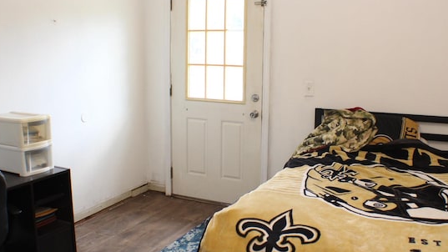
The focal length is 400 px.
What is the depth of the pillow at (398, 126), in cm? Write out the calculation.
Edges: (375, 136), (421, 138)
True size: about 34.6 cm
Size in the image = sqrt((421 - 375)^2 + (138 - 136)^2) = 46 px
Depth = focal length * true size / size in the image = 400 * 34.6 / 46 = 300.9 cm
